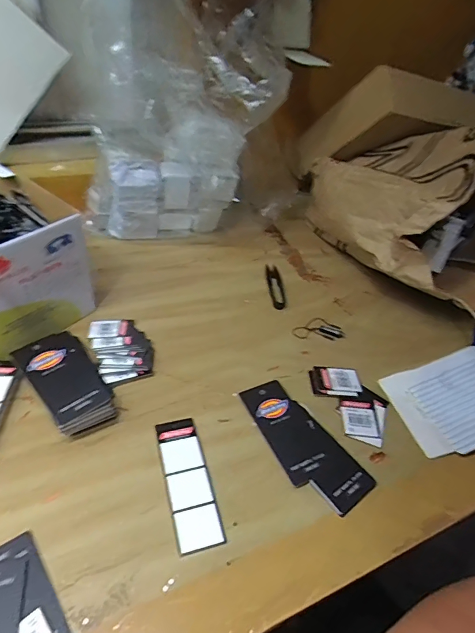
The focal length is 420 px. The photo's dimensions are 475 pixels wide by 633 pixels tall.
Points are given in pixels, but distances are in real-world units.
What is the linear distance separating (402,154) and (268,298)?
317 mm

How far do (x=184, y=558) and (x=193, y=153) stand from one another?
0.471 m

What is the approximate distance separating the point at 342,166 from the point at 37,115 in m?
0.448

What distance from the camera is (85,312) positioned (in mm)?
497

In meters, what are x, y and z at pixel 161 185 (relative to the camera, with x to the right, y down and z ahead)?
(-0.106, -0.181, 0.578)

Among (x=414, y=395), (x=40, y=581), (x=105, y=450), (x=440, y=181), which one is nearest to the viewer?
(x=40, y=581)

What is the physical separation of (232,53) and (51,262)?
0.328 metres

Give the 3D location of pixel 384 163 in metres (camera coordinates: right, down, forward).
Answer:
(0.235, -0.244, 0.665)

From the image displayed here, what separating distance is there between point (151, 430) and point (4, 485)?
0.127m

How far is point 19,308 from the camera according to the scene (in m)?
0.416

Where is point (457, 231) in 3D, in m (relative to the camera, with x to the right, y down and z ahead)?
(0.355, -0.137, 0.670)

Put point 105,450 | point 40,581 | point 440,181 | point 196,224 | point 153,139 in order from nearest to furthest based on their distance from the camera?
point 40,581 → point 105,450 → point 440,181 → point 153,139 → point 196,224

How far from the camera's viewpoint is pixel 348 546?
342mm

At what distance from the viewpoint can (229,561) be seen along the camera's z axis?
32.2 cm

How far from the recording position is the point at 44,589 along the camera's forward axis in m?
0.295

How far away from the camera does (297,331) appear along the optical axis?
0.527 m

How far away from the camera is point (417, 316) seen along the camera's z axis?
1.883ft

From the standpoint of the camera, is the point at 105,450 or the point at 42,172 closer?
the point at 105,450

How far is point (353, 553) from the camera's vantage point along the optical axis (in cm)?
33.8

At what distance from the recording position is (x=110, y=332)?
0.480 m

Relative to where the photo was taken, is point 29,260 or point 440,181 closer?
point 29,260

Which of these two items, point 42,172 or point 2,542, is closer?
point 2,542

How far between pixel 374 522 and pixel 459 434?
0.137 metres
